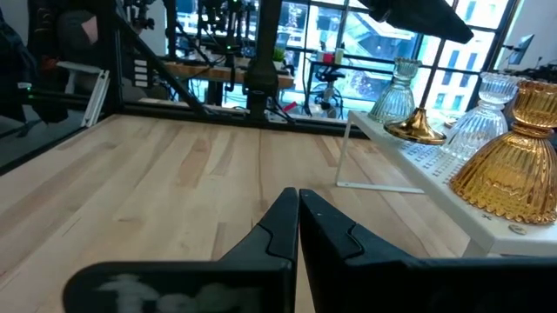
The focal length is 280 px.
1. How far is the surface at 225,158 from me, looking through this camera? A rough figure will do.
Approximately 56cm.
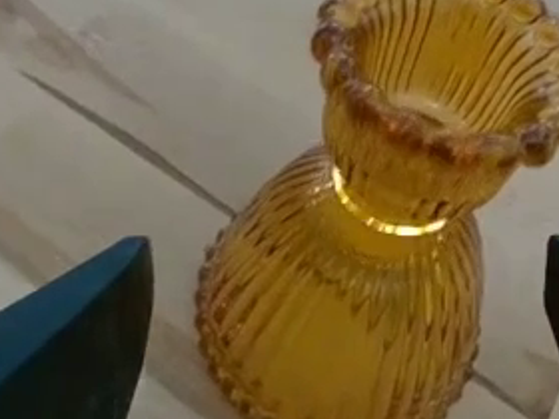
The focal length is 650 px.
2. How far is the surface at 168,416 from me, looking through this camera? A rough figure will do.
Approximately 15cm.
